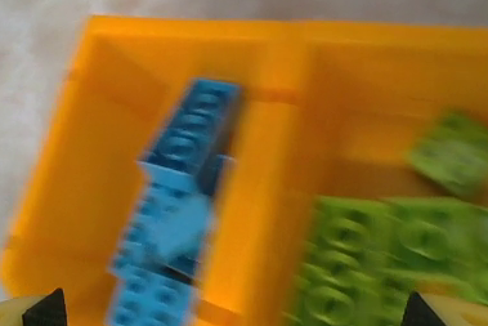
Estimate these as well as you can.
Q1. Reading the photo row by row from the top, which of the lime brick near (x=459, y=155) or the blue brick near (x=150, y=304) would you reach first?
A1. the lime brick

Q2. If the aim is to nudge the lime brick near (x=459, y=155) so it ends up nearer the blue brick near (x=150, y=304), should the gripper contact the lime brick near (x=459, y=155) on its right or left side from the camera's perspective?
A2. right

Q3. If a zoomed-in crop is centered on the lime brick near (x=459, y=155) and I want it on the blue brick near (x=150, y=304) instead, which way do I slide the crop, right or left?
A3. left

